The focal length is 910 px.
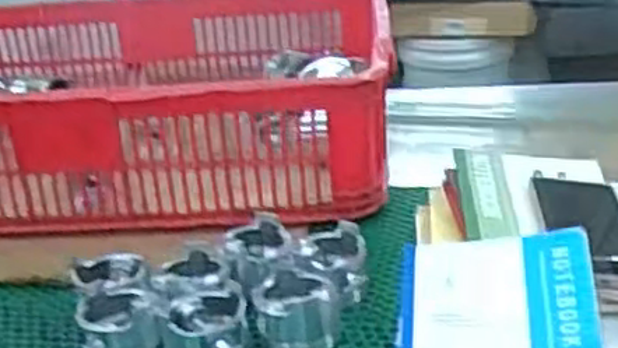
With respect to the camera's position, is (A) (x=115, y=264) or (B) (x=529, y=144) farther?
(B) (x=529, y=144)

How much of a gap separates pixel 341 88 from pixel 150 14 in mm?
498

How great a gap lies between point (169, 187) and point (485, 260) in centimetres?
32.4

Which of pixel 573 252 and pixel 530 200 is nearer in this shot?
pixel 573 252

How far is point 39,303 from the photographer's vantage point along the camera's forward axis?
78.1 cm

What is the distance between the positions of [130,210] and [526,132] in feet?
1.533

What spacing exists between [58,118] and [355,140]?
0.880 feet

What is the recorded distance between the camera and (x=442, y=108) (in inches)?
45.46

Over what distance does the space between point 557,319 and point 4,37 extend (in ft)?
2.808

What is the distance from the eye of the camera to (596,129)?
1051mm

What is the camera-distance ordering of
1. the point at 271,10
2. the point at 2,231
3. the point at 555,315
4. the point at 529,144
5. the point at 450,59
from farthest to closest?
the point at 450,59, the point at 271,10, the point at 529,144, the point at 2,231, the point at 555,315

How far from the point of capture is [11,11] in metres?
1.213

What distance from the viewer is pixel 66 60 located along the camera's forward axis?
120.7 cm

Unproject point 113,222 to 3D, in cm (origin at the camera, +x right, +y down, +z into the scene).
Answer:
(-18.8, 4.7, 88.7)

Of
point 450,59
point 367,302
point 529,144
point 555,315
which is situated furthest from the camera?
point 450,59

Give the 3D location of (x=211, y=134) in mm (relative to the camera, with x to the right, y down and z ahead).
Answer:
(-90, -36, 851)

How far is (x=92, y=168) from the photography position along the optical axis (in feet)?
2.819

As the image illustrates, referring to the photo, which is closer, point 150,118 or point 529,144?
point 150,118

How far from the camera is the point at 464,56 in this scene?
2265 millimetres

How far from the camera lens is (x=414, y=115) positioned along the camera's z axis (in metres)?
1.124

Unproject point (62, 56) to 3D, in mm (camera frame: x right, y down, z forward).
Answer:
(-322, -153, 1214)

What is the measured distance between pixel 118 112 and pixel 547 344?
43.0 centimetres

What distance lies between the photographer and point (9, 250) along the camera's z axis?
0.906 metres
